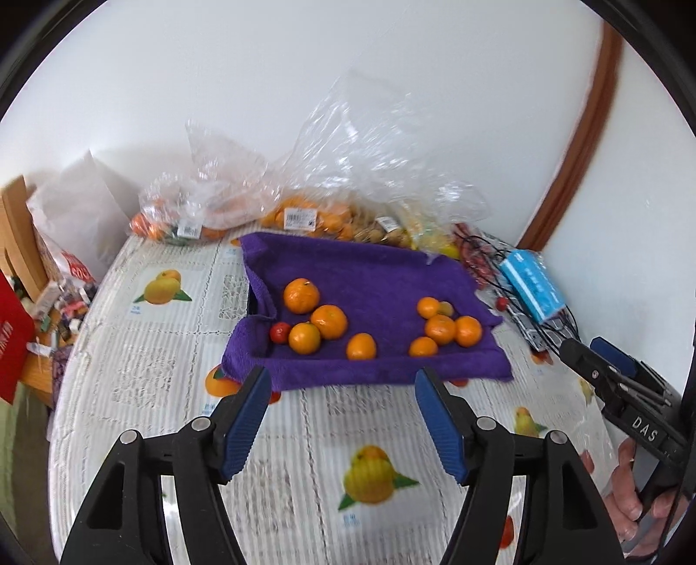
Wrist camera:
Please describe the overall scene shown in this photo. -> A table with a fruit-patterned cover stands against a white wall, with round orange fruits resting on a purple cloth. Clear plastic bags containing more produce lie along the back of the table, and a blue packet sits among dark cables on the right. Two black gripper jaws with blue pads extend into the foreground, and a hand is visible at the right edge.
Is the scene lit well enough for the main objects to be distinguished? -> Yes, the scene is brightly lit and the main objects are clearly distinguishable.
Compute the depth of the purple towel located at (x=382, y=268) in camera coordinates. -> 430mm
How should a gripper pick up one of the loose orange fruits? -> Gently, with light, even pressure on both sides.
